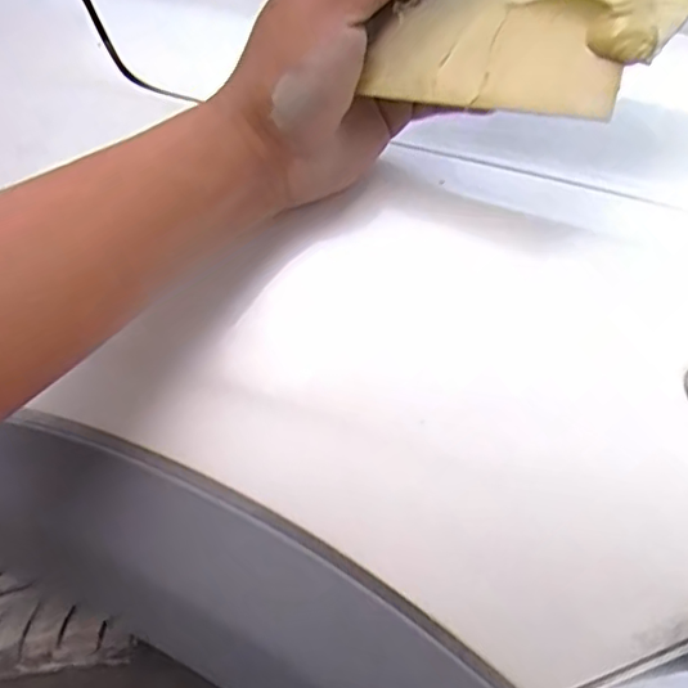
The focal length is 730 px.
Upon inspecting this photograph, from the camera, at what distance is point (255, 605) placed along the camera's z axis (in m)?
0.38

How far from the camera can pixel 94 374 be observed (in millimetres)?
424

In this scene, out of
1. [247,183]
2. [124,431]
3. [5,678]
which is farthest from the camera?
[5,678]

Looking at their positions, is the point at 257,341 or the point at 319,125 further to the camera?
the point at 257,341

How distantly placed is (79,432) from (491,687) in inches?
9.67

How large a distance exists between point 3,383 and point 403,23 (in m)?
0.23

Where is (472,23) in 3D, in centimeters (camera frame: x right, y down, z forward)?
(5.4, -13.6, 30.5)

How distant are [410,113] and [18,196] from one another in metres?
0.20

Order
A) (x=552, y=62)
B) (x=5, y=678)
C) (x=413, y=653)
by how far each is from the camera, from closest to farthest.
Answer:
(x=552, y=62), (x=413, y=653), (x=5, y=678)

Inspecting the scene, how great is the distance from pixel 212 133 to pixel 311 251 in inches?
3.51

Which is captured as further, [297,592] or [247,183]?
[297,592]

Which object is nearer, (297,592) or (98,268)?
(98,268)

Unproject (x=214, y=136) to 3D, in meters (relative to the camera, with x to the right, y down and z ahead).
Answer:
(-0.058, -0.092, 0.316)

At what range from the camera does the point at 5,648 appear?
19.59 inches

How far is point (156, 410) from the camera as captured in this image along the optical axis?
15.72 inches

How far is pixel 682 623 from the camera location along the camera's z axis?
1.130ft

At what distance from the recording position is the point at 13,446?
1.332ft

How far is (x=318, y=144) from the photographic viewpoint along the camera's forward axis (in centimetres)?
32.7

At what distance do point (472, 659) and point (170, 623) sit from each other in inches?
6.22

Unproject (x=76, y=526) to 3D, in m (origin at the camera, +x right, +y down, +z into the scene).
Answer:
(-0.151, 0.102, 0.410)

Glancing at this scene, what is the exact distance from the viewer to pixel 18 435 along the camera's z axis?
1.321 ft

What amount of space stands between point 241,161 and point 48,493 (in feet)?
0.74

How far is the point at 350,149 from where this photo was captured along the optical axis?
35.3 cm
